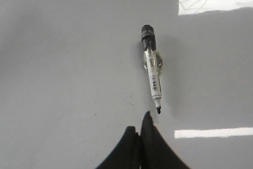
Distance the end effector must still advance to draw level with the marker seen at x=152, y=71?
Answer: About 0.236 m
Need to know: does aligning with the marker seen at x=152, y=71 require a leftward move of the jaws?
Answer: No
